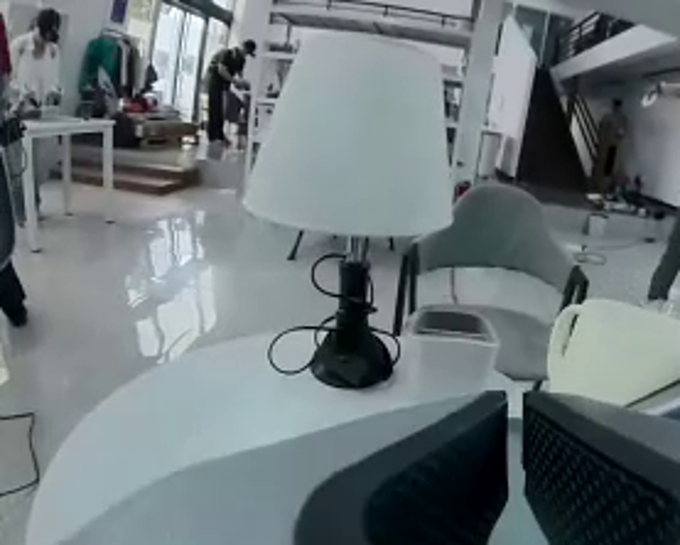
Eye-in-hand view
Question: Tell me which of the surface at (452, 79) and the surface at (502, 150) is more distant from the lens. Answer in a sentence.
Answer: As for the surface at (452, 79) and the surface at (502, 150), the farther away is the surface at (502, 150).

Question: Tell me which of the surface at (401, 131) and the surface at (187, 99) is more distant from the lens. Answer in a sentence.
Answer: As for the surface at (401, 131) and the surface at (187, 99), the farther away is the surface at (187, 99).

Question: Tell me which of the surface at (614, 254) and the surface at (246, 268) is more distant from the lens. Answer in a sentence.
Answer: As for the surface at (614, 254) and the surface at (246, 268), the farther away is the surface at (614, 254).

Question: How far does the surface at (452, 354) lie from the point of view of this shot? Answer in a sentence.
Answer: The range from the camera to the surface at (452, 354) is 0.37 meters.

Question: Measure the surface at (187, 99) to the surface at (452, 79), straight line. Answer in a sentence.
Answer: The direct distance between the surface at (187, 99) and the surface at (452, 79) works out to 3.92 meters.

